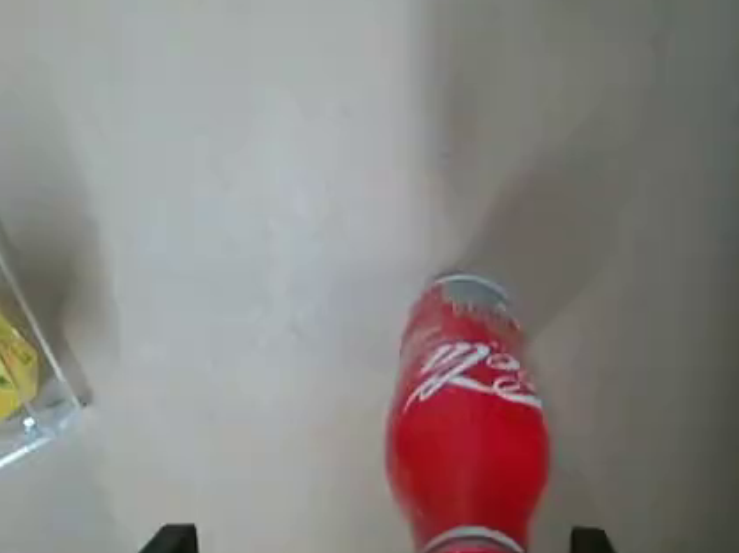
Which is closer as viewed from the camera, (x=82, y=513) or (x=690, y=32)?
(x=690, y=32)

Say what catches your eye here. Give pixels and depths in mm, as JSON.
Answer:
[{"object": "cola bottle", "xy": [464, 419], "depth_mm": 194}]

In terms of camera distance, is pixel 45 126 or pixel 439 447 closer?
pixel 439 447

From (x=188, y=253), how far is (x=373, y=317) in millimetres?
89

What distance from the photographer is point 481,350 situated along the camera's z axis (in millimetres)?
222

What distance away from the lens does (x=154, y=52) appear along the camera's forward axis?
29.8 cm

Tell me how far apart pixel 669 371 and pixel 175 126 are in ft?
0.809

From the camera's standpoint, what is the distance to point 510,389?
20.7 centimetres

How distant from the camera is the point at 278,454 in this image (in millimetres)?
344

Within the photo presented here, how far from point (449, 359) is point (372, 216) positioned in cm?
10.3

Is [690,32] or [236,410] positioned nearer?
[690,32]

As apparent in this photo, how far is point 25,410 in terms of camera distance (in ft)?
1.101

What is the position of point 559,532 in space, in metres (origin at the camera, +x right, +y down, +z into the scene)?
(0.097, 0.132, 0.337)

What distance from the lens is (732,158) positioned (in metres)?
0.278

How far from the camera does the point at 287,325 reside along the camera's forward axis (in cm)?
32.4

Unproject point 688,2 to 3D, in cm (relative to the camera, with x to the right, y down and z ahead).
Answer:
(12.5, -10.7, 26.5)

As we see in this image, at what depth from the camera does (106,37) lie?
11.76 inches

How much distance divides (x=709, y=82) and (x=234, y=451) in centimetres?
27.5
